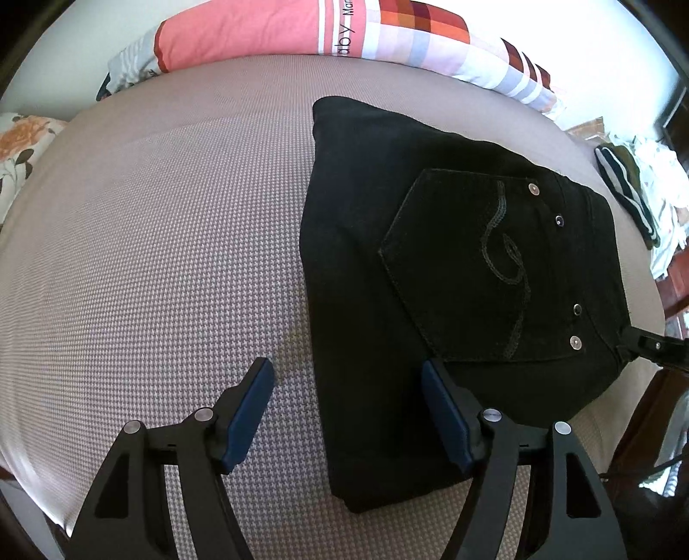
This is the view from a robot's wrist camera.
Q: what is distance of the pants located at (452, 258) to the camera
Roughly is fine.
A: That's 5 inches.
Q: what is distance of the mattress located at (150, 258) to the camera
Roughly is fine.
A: That's 5 inches.
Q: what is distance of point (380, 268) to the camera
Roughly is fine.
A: That's 5 inches.
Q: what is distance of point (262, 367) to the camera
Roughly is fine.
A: That's 4 inches.
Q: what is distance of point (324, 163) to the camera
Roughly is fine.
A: That's 5 inches.
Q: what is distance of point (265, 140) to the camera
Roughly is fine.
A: That's 8 inches.
